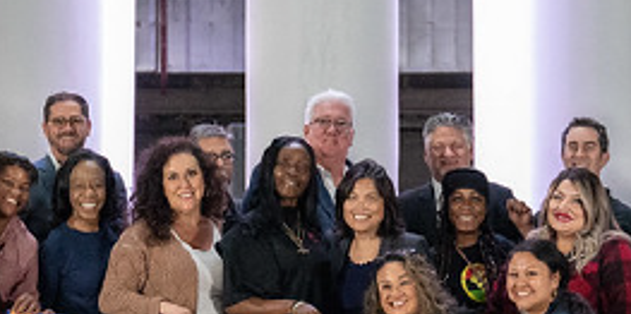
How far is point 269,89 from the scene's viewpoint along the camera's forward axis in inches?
298

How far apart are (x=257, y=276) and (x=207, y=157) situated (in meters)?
0.52

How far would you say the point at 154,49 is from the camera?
21010 millimetres

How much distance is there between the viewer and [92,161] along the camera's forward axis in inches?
223

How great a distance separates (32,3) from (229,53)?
516 inches

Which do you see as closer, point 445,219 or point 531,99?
point 445,219

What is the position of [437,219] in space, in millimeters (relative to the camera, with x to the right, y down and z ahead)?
(494, 253, 6181)

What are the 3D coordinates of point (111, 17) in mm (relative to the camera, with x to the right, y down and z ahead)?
(-1147, -783, 8547)

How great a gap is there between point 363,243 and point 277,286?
1.16 ft

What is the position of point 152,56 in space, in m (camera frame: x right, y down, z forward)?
(-2.25, -1.39, 21.00)

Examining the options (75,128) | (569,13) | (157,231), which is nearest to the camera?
(157,231)

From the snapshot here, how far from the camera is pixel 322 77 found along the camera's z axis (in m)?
7.48

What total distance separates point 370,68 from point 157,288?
7.93 feet

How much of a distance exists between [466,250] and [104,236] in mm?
1362

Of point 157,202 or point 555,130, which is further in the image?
point 555,130

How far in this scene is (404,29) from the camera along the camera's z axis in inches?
824

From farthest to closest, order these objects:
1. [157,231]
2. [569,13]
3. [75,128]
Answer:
[569,13] > [75,128] > [157,231]

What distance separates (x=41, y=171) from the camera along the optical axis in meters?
6.46

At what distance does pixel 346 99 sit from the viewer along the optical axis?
6484 mm

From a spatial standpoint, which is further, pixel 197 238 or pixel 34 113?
pixel 34 113

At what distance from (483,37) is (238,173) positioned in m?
11.3

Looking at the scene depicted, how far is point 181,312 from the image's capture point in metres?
5.38

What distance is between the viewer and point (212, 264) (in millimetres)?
5609
